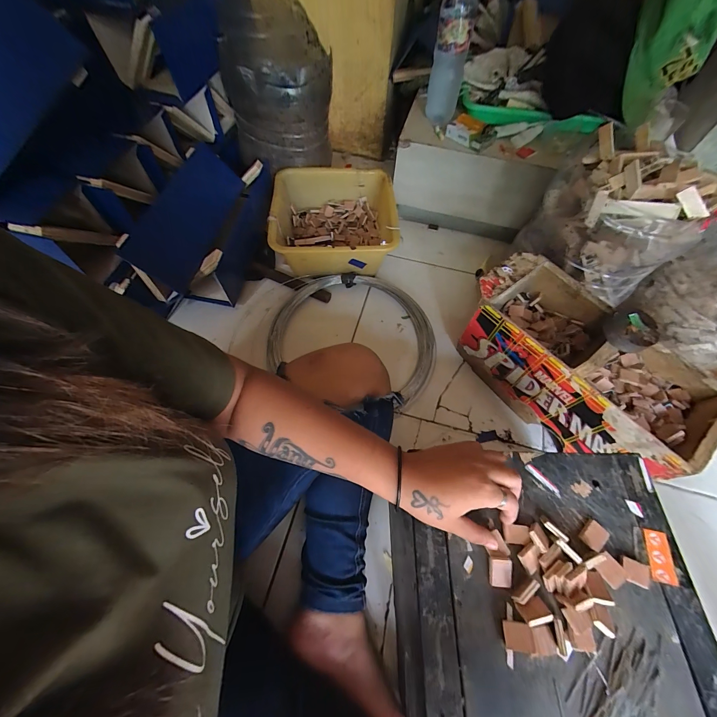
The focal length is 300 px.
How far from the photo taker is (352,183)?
732mm

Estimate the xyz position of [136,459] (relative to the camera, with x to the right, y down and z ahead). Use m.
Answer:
(-0.129, 0.059, 0.176)

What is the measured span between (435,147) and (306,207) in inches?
13.04

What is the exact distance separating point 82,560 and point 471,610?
0.311 metres

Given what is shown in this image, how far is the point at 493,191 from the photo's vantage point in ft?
2.226

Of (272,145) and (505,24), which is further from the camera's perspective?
(505,24)

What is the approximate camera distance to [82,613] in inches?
5.51

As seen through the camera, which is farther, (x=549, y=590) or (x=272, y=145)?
(x=272, y=145)

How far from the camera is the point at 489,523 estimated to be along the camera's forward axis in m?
0.317

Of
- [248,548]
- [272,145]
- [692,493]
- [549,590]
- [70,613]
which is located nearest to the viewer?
[70,613]

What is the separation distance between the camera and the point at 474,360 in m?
0.603

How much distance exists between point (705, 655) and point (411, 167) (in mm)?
831

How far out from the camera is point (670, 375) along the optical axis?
0.475 metres

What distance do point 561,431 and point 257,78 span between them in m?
0.859

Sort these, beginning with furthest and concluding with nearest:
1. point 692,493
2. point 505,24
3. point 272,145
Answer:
point 505,24 > point 272,145 > point 692,493

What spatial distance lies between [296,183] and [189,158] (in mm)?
224

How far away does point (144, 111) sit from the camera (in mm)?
581

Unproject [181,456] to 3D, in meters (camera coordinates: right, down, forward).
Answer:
(-0.118, 0.065, 0.201)

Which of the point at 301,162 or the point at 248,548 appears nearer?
the point at 248,548

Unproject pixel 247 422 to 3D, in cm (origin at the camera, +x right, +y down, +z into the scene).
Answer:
(-11.0, 6.3, 30.0)

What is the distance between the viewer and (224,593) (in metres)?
0.213

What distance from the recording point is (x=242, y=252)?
68.2 centimetres

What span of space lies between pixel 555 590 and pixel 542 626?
0.111ft
